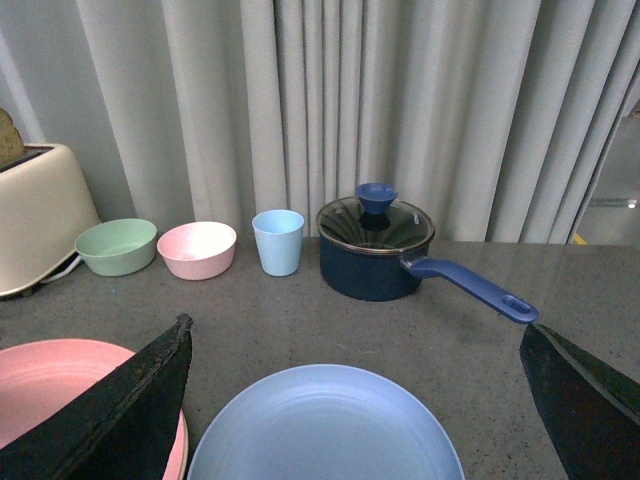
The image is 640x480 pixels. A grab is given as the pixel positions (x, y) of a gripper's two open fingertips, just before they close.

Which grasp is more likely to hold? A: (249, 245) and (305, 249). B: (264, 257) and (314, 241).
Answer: A

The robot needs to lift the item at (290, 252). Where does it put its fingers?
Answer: [[254, 251], [308, 245]]

